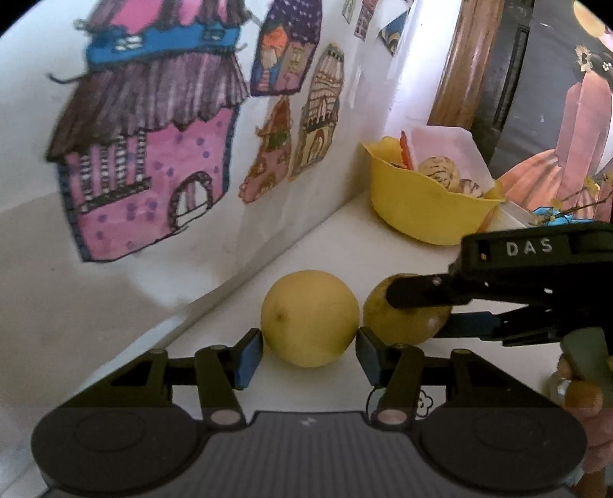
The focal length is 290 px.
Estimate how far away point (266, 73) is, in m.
0.10
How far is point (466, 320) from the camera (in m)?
0.18
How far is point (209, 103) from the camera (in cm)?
8.8
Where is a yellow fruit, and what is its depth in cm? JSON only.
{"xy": [309, 312], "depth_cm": 13.1}
